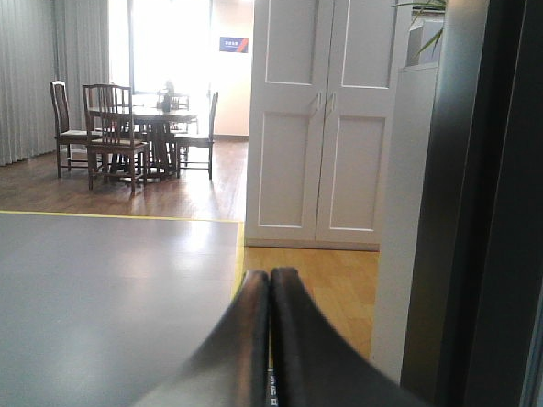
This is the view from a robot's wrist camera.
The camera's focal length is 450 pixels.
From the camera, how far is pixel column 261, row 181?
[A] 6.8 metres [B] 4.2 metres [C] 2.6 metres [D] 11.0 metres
[C]

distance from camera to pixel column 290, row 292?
0.1 metres

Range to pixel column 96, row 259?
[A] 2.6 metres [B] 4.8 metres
[A]

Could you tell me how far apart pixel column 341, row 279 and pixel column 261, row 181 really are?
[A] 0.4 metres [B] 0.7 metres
[B]

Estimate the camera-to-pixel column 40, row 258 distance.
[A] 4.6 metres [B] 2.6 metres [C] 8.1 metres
[B]

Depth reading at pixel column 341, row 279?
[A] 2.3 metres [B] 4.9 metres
[A]

